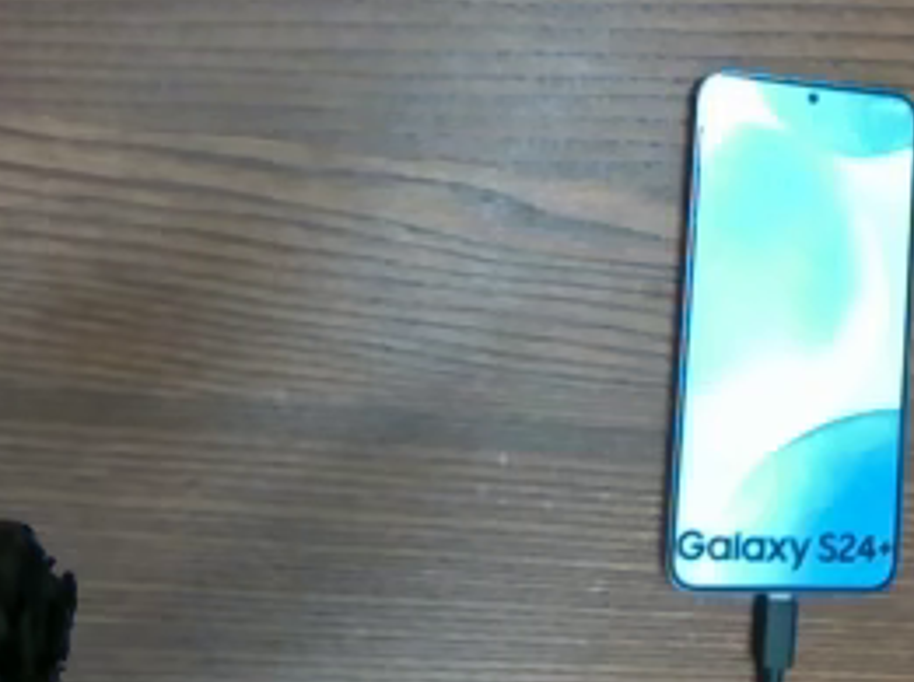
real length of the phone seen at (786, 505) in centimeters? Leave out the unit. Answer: 15.7
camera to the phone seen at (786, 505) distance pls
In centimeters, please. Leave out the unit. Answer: 34.7
